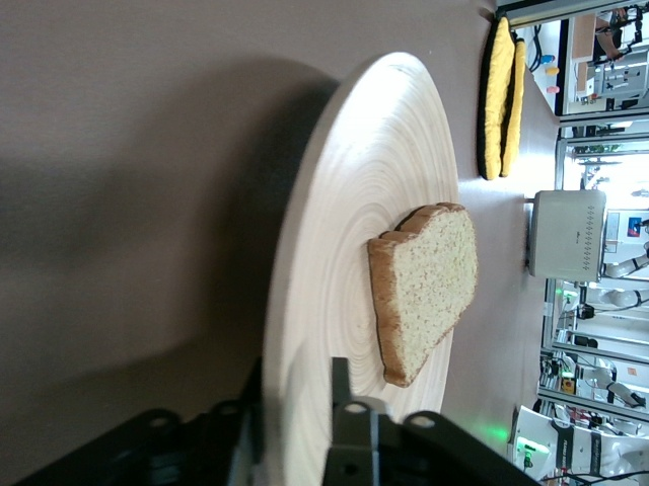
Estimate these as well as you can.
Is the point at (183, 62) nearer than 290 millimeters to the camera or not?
yep
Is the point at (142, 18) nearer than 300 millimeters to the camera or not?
yep
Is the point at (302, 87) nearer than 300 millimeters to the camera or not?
yep
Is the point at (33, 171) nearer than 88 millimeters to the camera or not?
nope
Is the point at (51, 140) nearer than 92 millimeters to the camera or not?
nope
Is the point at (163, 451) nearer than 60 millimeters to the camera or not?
nope
